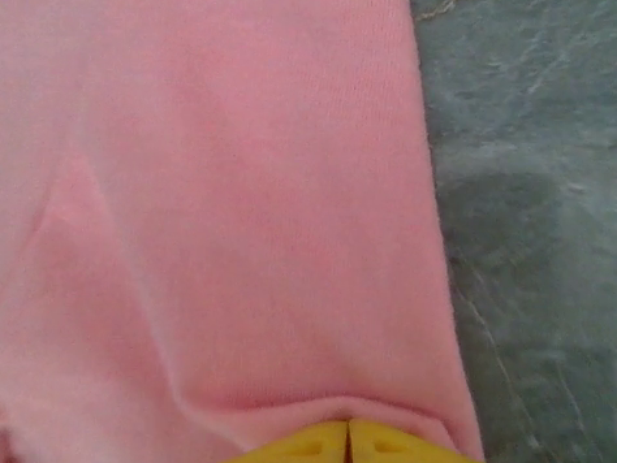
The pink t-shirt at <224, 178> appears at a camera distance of 10 centimeters.
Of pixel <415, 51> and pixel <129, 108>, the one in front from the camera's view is pixel <415, 51>.
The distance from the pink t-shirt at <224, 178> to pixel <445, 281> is 5 centimeters.
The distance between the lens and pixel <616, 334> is 8 centimeters.
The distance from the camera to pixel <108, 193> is 11 centimeters.
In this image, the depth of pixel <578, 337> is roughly 8 centimeters.
